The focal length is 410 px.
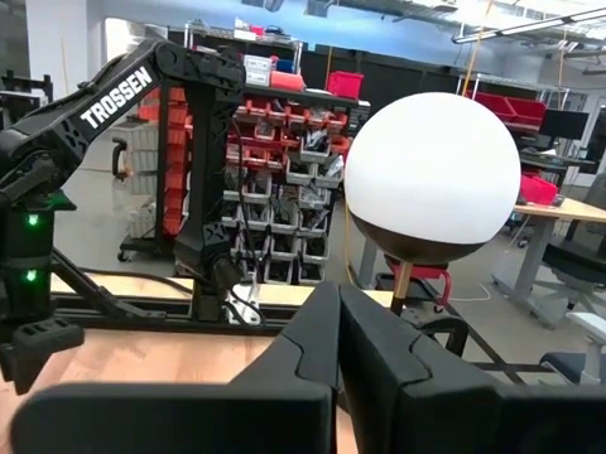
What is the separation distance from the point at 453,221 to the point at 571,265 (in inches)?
110.58

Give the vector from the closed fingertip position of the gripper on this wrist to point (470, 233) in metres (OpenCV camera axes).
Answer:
(0.165, -0.012, 0.317)

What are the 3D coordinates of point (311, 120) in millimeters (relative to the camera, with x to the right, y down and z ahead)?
(43, -567, 2175)

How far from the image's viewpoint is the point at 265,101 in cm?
215.8

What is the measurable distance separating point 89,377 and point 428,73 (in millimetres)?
4905

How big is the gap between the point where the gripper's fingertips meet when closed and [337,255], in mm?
2887

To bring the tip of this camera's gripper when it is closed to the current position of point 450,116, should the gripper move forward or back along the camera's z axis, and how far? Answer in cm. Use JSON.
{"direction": "forward", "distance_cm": 32.5}

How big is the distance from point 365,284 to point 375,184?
7.657 ft

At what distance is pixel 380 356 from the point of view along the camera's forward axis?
6.7cm

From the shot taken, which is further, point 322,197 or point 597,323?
point 322,197

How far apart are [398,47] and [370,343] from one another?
521.6 cm

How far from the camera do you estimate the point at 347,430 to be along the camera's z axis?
49.4cm

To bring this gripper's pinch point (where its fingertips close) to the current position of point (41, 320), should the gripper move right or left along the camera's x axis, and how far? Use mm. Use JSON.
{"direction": "left", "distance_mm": 280}

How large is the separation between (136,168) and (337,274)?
153.3 cm

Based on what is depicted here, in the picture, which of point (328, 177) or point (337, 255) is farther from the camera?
point (337, 255)

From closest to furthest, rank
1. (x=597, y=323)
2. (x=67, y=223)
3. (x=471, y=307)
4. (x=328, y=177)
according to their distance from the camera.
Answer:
1. (x=597, y=323)
2. (x=328, y=177)
3. (x=471, y=307)
4. (x=67, y=223)

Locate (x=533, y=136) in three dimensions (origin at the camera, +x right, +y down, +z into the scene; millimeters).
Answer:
(2519, -987, 4487)

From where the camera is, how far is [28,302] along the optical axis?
0.40 metres

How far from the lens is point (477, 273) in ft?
11.10

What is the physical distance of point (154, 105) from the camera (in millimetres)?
2581

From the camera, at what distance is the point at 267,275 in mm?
2357

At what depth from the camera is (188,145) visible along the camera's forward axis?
2.48 metres

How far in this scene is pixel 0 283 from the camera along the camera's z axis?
388 millimetres

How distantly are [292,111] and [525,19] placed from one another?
3926 millimetres

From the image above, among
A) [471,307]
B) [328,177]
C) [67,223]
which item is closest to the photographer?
[328,177]

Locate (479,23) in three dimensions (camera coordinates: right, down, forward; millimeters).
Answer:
(2004, -2321, 4657)
